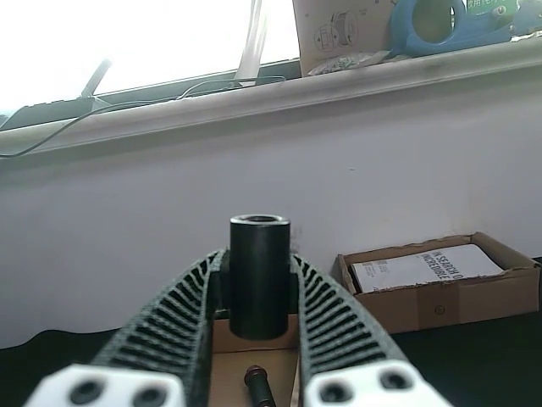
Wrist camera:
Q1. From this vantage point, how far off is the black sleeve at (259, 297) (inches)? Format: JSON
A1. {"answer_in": 4.9}

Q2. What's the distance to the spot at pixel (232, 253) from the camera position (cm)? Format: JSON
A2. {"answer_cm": 12.8}

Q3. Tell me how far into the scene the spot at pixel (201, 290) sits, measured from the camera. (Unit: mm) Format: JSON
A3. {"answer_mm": 113}

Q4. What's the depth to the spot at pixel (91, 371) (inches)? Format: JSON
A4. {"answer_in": 3.0}

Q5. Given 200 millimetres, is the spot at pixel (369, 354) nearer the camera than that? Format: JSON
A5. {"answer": true}

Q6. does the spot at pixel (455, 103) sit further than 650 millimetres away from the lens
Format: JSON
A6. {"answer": false}

